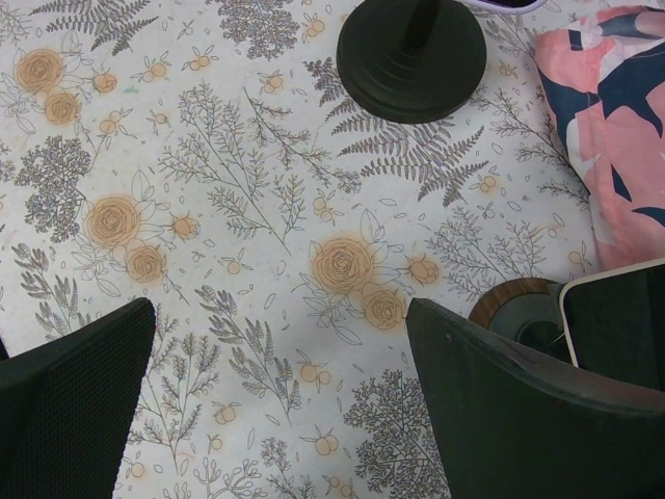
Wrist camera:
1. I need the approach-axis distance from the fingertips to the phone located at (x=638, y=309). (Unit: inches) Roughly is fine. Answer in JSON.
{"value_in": 1}
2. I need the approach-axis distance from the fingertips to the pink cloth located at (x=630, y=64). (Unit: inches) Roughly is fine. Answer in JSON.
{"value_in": 8}
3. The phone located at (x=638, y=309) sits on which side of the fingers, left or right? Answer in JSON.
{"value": "right"}
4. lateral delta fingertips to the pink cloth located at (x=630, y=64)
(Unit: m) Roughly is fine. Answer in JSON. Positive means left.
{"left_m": -0.24}
